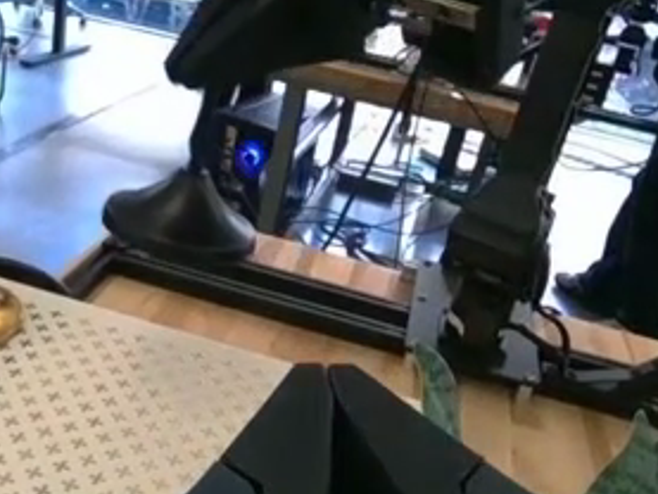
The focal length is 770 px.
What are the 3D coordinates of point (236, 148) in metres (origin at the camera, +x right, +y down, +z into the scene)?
(-0.321, -0.335, 2.618)

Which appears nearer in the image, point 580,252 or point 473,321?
point 473,321

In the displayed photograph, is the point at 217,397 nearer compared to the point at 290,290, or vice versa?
the point at 217,397

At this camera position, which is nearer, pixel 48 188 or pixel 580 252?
pixel 48 188

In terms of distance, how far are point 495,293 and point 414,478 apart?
688 mm

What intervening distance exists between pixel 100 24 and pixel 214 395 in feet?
15.658

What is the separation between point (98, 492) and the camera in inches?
11.94

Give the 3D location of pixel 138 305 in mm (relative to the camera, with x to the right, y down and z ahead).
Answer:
(-186, 57, 735)

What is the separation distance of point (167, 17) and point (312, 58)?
183.59 inches

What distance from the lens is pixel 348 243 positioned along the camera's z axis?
2.665m

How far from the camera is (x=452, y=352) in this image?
755 millimetres

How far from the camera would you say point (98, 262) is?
0.765m

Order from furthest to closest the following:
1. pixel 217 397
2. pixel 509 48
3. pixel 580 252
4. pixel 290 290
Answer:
pixel 580 252 > pixel 290 290 > pixel 217 397 > pixel 509 48

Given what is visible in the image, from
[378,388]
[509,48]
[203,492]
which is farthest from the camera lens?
[509,48]

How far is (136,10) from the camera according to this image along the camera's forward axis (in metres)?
4.683

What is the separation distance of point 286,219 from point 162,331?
2014 millimetres

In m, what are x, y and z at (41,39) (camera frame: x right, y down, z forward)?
(-1.703, -1.230, 4.441)

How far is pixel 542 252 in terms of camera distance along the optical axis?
0.717m

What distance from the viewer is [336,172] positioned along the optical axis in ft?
9.899

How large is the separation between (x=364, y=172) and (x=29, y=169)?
133.1 centimetres

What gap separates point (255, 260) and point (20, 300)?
18.85 inches

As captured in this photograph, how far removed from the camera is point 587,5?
0.632 m

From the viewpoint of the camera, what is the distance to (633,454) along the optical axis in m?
0.321
